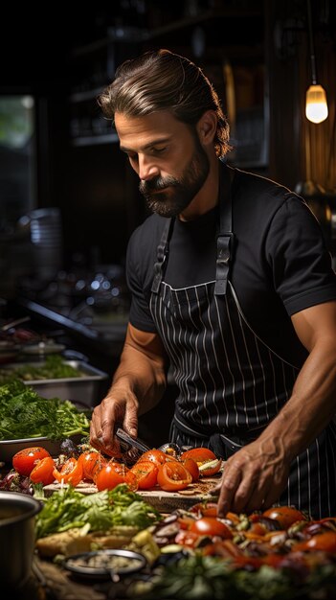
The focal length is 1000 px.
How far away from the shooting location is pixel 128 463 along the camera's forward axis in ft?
9.51

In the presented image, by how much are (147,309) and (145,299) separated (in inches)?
1.4

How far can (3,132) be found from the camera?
11.3m

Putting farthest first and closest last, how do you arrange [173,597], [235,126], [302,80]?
[235,126] → [302,80] → [173,597]

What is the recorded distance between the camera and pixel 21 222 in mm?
10641

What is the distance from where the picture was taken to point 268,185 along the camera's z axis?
3223 millimetres

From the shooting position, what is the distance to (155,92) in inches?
121

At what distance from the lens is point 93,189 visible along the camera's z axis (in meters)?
11.0

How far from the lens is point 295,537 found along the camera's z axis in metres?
2.22

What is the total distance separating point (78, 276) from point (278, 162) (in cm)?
359

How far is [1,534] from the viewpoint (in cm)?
202

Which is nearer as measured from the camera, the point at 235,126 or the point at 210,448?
the point at 210,448

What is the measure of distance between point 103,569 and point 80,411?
1.48m

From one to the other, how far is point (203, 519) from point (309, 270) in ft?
2.99

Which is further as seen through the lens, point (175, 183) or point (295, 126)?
point (295, 126)

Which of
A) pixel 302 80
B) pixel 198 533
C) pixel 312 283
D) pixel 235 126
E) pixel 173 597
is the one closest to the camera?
pixel 173 597

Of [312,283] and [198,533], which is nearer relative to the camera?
[198,533]

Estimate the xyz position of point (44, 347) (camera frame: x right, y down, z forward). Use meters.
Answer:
(-0.65, 0.25, 5.27)

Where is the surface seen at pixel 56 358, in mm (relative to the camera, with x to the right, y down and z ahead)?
(-548, 290, 4910)

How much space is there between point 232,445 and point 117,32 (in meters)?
6.16

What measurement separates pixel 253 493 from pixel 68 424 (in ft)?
3.26

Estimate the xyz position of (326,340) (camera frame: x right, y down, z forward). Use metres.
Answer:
(0.44, 0.11, 2.73)

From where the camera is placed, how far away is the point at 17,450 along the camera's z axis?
3117mm
